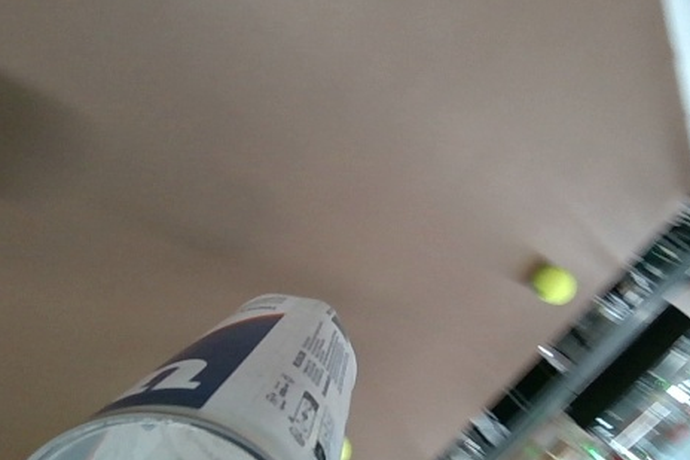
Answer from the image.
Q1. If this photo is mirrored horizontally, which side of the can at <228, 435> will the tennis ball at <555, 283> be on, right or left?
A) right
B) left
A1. B) left

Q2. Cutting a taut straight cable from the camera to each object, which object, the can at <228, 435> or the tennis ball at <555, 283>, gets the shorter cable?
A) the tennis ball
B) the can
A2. B) the can

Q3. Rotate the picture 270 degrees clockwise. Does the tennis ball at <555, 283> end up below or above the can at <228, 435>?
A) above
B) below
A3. A) above

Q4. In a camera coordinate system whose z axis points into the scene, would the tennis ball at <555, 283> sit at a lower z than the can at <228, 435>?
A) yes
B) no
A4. B) no

